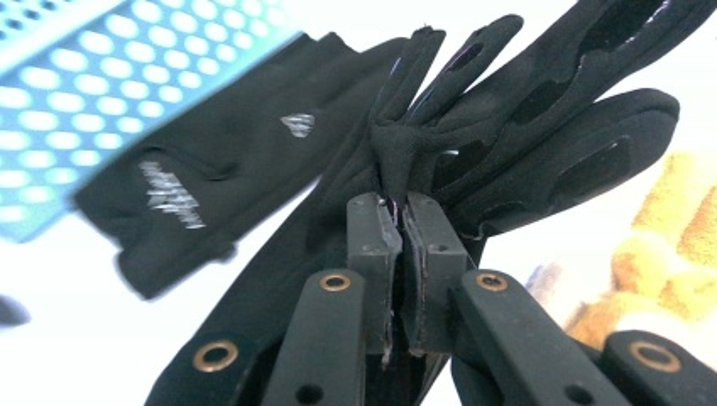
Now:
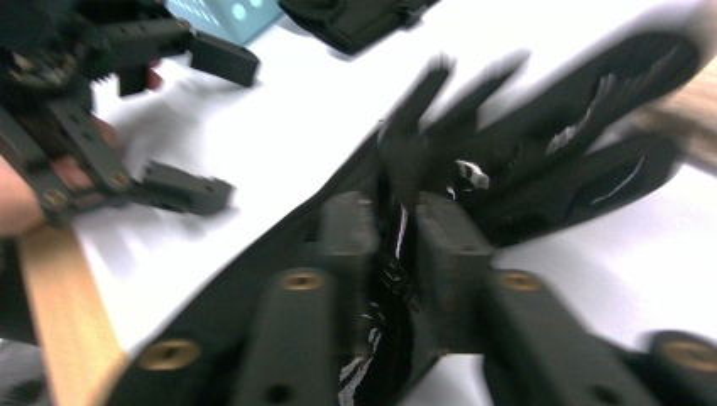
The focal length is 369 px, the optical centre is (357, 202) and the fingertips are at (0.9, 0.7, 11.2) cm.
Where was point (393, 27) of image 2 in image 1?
[206, 255]
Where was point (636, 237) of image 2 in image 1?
out of view
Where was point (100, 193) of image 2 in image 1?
out of view
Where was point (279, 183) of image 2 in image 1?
out of view
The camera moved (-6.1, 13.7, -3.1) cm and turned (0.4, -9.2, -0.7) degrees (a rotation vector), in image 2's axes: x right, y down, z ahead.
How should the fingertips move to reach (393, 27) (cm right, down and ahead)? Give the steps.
In image 1: (206, 255)
Lens distortion: small
Corrected for the turn = (206, 255) rotated by (-0.4, 9.2, 0.7) degrees = (271, 254)
Parallax in y = 254 − 27 = 227 px
Pixels from centre = 254 − 202 = 52 px
Depth = (focal length × move down − pixels from centre × move ahead) ÷ parallax = (369 × 13.7 − 52 × (-3.1)) ÷ 227 = (5055.3 − (-161.2)) ÷ 227 = 5216.5 ÷ 227 = 23.0 cm
Right of the camera = (x − centre x) × depth ÷ focal length = (393 − 357) × 23.0 ÷ 369 = 2.2 cm
Down from the camera = (y − centre y) × depth ÷ focal length = (27 − 202) × 23.0 ÷ 369 = -10.9 cm
Offset = (right, down, depth) − fingertips = (2.2, -10.9, 23.0) − (0.9, 0.7, 11.2) = (1.3, -11.6, 11.8) cm
Between the fingers? no
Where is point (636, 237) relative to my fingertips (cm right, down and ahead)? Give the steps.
In image 1: out of view, so can't triangulate
Depth by eye ≈ 13.0 cm
Right of the camera = (x − centre x) × depth ÷ focal length = (636 − 357) × 13.0 ÷ 369 = 9.8 cm
Down from the camera = (y − centre y) × depth ÷ focal length = (237 − 202) × 13.0 ÷ 369 = 1.2 cm
Offset = (right, down, depth) − fingertips = (9.8, 1.2, 13.0) − (0.9, 0.7, 11.2) = (8.9, 0.5, 1.8) cm
Between the fingers? no
